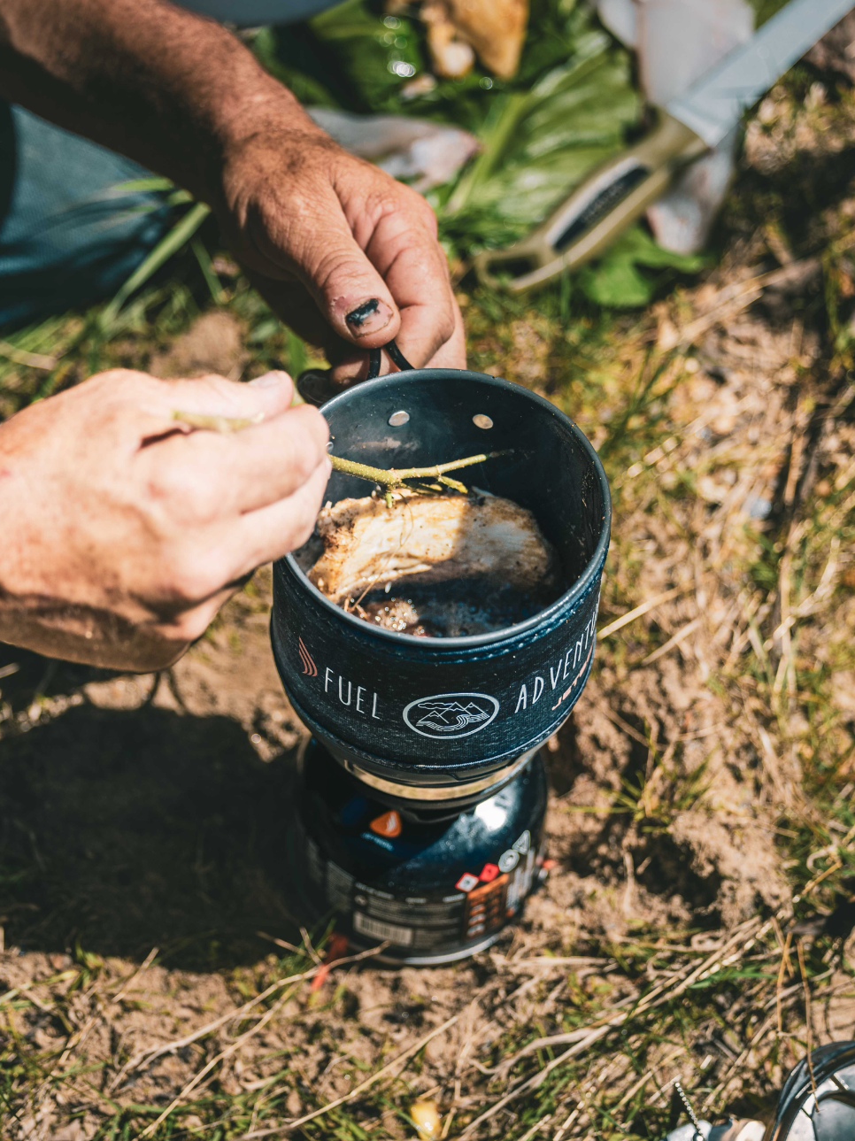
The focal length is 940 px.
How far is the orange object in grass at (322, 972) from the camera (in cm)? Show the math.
Edge pixels: (338, 932), (314, 992)
Real size ~ 16.1 cm
Size in the image = sqrt((338 - 314)**2 + (992 - 932)**2) = 65 px
Depth = focal length * real size / size in the image = 940 * 16.1 / 65 = 232.8 cm
